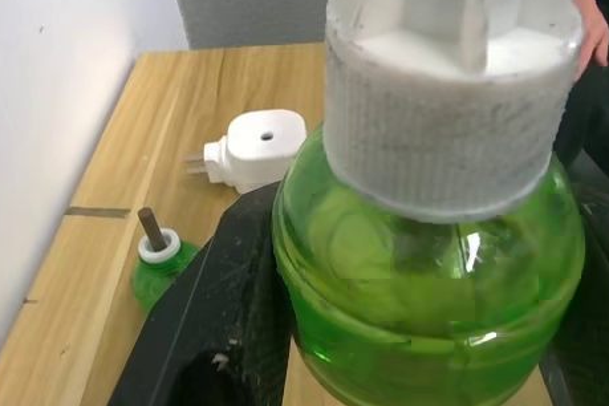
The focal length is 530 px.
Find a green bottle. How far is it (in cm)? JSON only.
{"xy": [429, 323], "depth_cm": 6.0}
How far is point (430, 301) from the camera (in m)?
0.060
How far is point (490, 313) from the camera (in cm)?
6.2
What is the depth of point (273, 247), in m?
0.070
